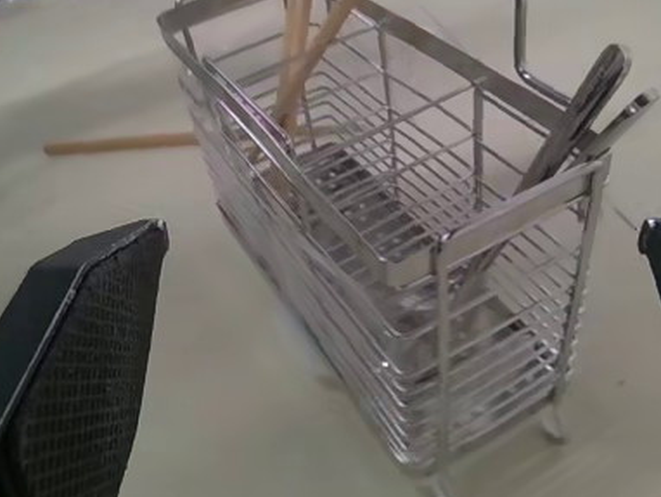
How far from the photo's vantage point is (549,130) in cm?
22.2

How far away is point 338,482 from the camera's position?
286mm

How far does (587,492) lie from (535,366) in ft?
0.176

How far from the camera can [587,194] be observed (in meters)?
0.201

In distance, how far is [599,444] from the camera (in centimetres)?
28.5

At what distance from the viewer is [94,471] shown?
7.3 cm

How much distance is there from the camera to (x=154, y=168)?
0.447 meters

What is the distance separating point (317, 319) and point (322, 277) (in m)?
0.042

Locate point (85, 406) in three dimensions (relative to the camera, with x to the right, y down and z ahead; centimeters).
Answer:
(-2.5, 1.6, 7.1)

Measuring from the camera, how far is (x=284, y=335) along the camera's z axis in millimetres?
341

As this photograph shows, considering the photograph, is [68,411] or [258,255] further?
[258,255]

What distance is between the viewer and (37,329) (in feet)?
0.215

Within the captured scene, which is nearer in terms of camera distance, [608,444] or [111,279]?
[111,279]

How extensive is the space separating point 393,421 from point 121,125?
32.9 centimetres

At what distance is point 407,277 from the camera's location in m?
0.187

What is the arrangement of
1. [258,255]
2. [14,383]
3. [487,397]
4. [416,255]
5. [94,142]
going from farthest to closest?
[94,142] → [258,255] → [487,397] → [416,255] → [14,383]

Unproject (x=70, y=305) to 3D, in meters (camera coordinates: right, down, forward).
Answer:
(-0.026, 0.006, 0.069)

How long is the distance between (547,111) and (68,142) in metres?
0.359

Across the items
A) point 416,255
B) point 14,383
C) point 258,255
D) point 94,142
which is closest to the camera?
point 14,383

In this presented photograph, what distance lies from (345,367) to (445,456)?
5.4 cm

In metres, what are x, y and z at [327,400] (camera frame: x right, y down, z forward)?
(-0.001, 0.068, 0.313)

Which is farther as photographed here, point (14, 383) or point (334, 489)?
point (334, 489)
